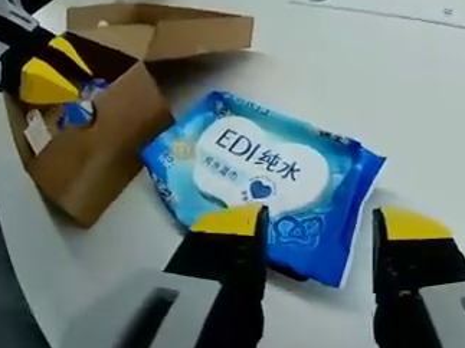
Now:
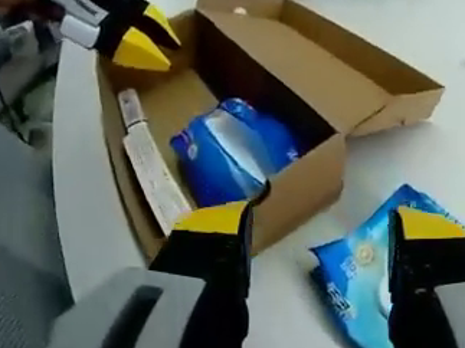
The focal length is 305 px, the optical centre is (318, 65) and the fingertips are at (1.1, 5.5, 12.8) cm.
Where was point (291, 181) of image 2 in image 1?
[108, 105]
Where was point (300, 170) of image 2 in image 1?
[112, 94]
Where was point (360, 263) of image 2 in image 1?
[178, 157]
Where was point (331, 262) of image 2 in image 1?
[151, 157]
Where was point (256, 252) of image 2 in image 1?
[120, 183]
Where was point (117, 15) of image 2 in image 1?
[19, 48]
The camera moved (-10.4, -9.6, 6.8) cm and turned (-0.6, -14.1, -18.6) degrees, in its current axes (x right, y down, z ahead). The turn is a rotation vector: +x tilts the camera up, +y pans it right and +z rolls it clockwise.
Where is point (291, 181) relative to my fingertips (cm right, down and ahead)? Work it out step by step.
Match in image 1: (108, 105)
Lens distortion: too large to triangulate
Depth: about 18.9 cm
Right of the camera: about -1.8 cm
Down from the camera: about 7.6 cm
From the fingertips = (right, down, depth) - fingertips = (-1.8, 7.6, 18.9) - (1.1, 5.5, 12.8) = (-2.9, 2.1, 6.1) cm
Between the fingers? no
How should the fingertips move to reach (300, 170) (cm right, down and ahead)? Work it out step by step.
Match in image 1: (112, 94)
Lens distortion: too large to triangulate
Depth: about 19.0 cm
Right of the camera: about -1.2 cm
Down from the camera: about 6.8 cm
From the fingertips = (right, down, depth) - fingertips = (-1.2, 6.8, 19.0) - (1.1, 5.5, 12.8) = (-2.3, 1.3, 6.2) cm
Between the fingers? no
